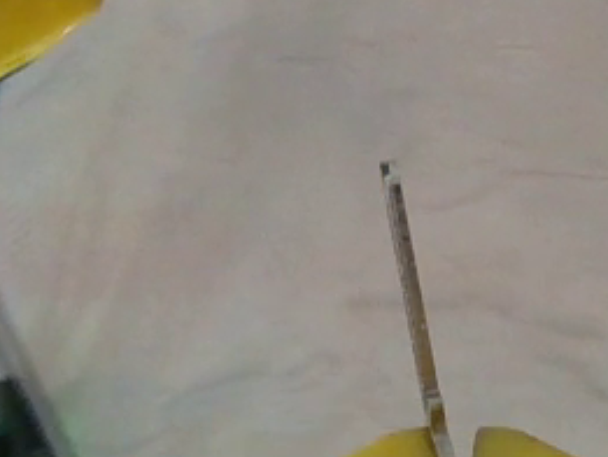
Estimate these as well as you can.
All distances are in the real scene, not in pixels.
### What is the Euclidean distance between pixel 297,360 and pixel 581,197? Tell me briefly.
About 13.3 centimetres.

### is pixel 269,43 nearer to camera compared to pixel 499,8
nope

### Does the gap between the lens and pixel 581,197 exceed 40 centimetres?
nope

### How far off is pixel 297,360 from whoever took this picture? Tell me briefly.
Somewhere near 32.0 centimetres.

### Between pixel 453,222 and pixel 245,215, which is further from where the shot was taken? Answer in a sentence.
It's pixel 245,215.

### Looking at this photo, what's the depth of pixel 539,52? Tell me briefly.
Close to 23.2 centimetres.

